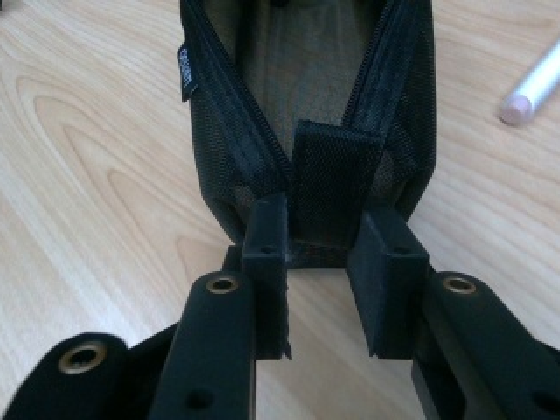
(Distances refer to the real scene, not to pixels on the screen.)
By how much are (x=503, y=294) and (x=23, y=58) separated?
0.312 meters

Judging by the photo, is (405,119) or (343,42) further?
(343,42)

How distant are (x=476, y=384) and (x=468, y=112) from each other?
0.163 m

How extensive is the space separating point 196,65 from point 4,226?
143 mm

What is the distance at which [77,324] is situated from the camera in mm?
155

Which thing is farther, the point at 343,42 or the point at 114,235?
the point at 343,42

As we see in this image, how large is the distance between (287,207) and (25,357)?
5.15 inches

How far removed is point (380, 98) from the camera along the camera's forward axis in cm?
9.4

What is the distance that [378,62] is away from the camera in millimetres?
96

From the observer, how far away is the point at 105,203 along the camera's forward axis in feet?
0.605

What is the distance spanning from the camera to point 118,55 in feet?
0.802

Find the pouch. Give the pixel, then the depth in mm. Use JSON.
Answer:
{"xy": [308, 97], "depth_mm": 193}

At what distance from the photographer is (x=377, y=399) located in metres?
0.127

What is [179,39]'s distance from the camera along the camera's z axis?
244mm

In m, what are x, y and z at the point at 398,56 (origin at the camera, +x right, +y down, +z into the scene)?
(0.030, -0.039, 0.096)

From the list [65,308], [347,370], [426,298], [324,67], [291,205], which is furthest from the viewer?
[324,67]

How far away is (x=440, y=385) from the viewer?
0.226 ft

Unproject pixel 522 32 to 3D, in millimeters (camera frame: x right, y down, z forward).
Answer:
(134, -98, 209)
